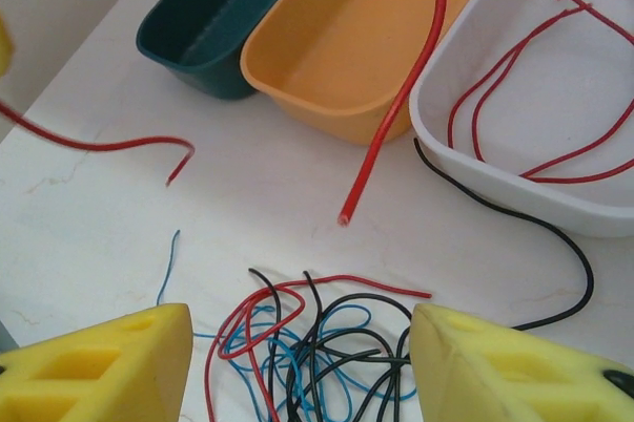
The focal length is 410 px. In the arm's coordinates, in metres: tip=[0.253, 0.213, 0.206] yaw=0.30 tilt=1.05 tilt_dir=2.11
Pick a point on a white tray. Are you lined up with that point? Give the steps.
White tray: at (567, 90)
Where the gripper would land if lowered vertically: (422, 385)
Error right in the picture ≈ 0.130 m
Error up in the picture ≈ 0.187 m
Picture right, in the arm's axes = (cos(yaw), sin(yaw)) = (cos(0.30), sin(0.30)) = (0.955, 0.296)
Picture up, in the arm's axes = (-sin(yaw), cos(yaw)) = (-0.296, 0.955)
Move = error right × picture right + error up × picture up = 0.130 × (0.955, 0.296) + 0.187 × (-0.296, 0.955) = (0.069, 0.217) m
Target = tip + move = (0.253, 0.213) + (0.069, 0.217) = (0.322, 0.430) m
Length of the move = √(0.069² + 0.217²) = 0.228 m
Lined up (within 0.02 m)? 0.228 ≥ 0.02, so no
